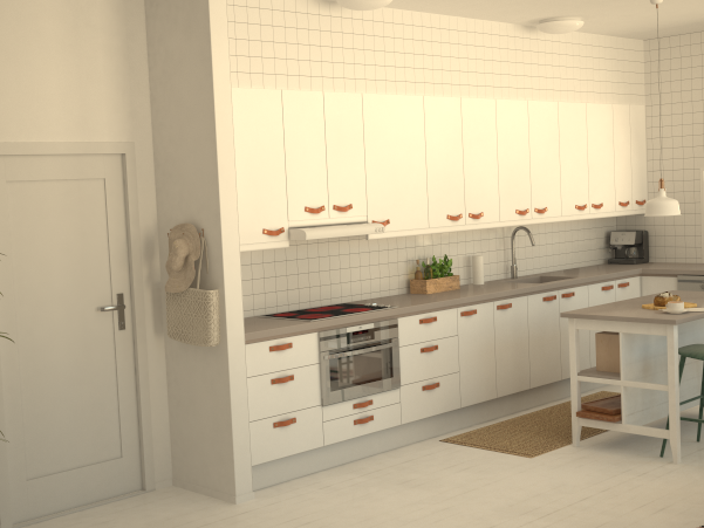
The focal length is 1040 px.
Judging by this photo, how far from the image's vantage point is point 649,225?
9.29 m

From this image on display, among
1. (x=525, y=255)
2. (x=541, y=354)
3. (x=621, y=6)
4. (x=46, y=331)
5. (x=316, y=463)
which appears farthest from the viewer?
(x=525, y=255)

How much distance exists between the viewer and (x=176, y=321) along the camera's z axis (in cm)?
588

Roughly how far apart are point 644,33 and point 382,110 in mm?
3069

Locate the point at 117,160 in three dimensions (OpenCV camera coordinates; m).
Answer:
(-1.33, -0.59, 5.90)

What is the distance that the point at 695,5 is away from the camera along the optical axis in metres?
7.42

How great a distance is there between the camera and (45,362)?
5.62m

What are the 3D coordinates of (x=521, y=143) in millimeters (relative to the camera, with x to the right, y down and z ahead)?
(1300, -924, 7959)

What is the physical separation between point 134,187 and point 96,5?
1.03 m

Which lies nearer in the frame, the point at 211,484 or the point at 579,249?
the point at 211,484

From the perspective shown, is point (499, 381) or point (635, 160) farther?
point (635, 160)

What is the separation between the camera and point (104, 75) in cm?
580

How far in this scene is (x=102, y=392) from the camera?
5871mm

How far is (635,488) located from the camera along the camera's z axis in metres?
5.69

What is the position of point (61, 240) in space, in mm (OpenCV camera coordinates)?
(-1591, -128, 5675)

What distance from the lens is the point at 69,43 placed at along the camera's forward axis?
5.65m

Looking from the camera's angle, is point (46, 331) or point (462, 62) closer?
point (46, 331)

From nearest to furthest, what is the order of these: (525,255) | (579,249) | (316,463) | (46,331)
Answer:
1. (46,331)
2. (316,463)
3. (525,255)
4. (579,249)

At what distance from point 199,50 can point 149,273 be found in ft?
4.34

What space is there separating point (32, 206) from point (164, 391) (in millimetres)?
1350

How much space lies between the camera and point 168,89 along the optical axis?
231 inches

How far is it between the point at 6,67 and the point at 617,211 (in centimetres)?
543

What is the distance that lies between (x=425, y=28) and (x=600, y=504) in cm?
345
